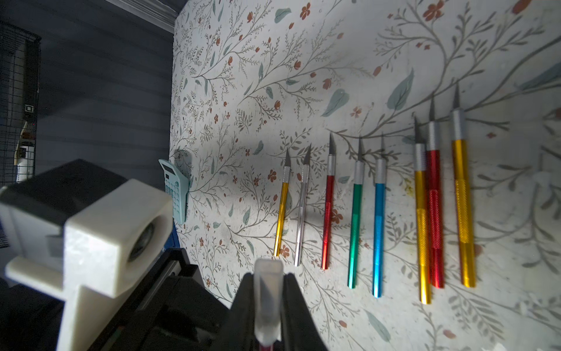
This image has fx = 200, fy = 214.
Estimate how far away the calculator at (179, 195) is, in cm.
46.1
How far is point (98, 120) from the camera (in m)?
0.54
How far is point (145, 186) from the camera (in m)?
0.09
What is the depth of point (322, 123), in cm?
22.3
